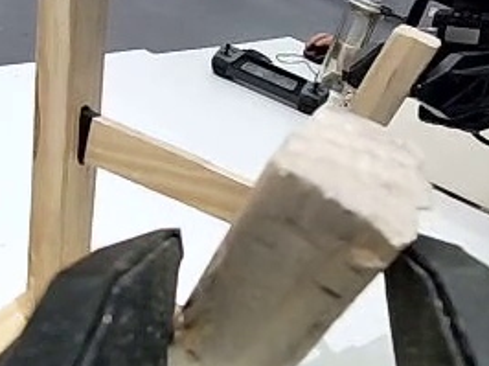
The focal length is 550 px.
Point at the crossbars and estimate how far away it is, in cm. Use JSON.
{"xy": [166, 164], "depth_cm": 21.3}
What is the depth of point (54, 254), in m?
0.23
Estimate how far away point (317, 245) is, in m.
0.09
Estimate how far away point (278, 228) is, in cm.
9.1
